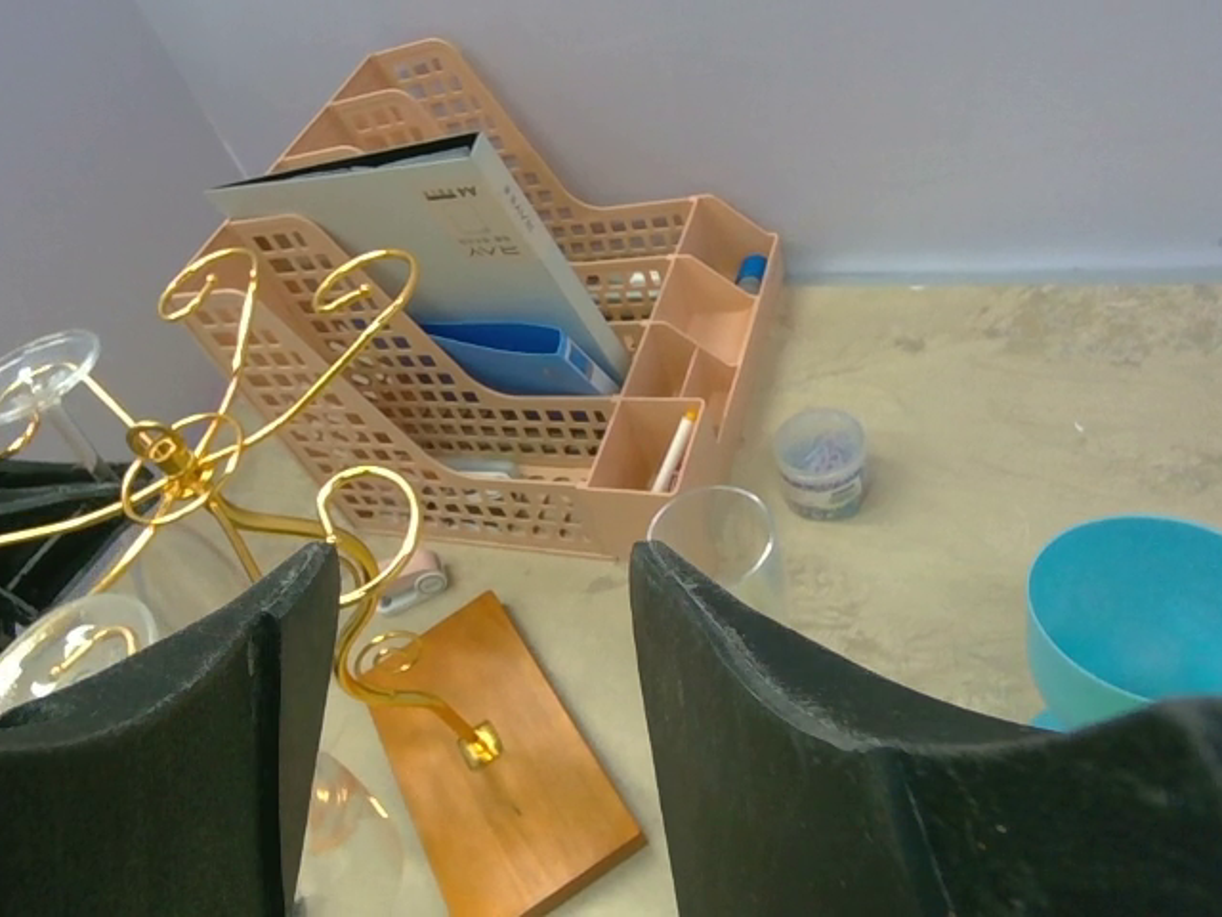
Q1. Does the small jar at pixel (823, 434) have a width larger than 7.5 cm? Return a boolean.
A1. False

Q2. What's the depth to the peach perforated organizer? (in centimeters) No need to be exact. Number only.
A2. 66

